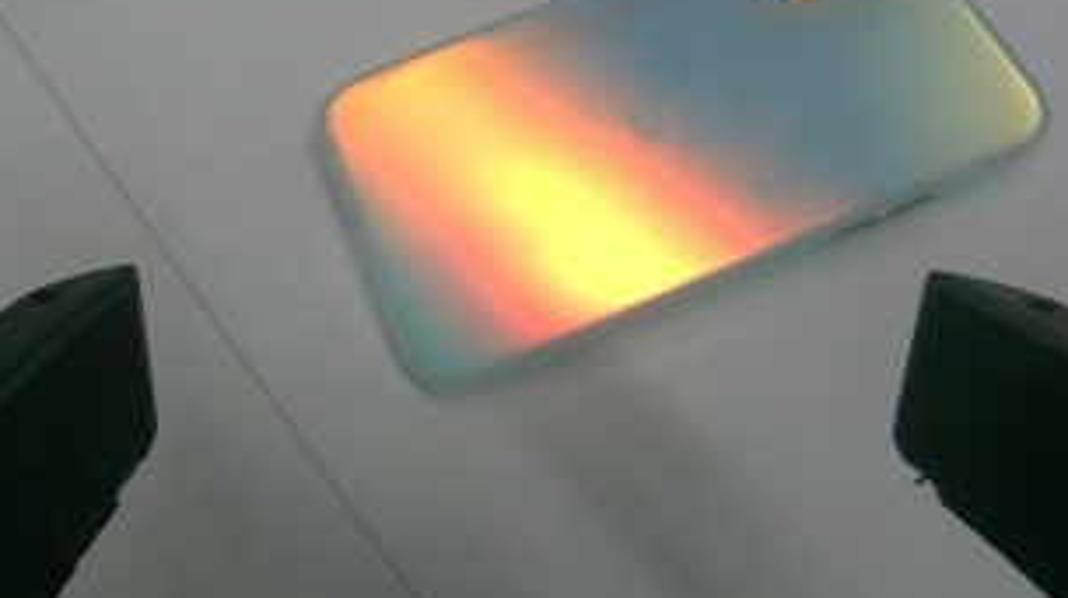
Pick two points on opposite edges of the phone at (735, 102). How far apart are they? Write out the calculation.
Actual span ~ 15.3 cm
Endpoints: (359, 254), (970, 8)
Span in pixels = sqrt((970 - 359)**2 + (254 - 8)**2) = 659 px
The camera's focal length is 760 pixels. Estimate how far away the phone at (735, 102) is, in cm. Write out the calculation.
Depth = focal length * actual span / span in pixels = 760 * 15.3 / 659 = 17.6 cm
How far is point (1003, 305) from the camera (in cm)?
7.9
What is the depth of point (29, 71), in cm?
19.0
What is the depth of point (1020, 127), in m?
0.167
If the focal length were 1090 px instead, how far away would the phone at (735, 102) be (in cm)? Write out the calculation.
Depth = focal length * actual span / span in pixels = 1090 * 15.3 / 659 = 25.3 cm
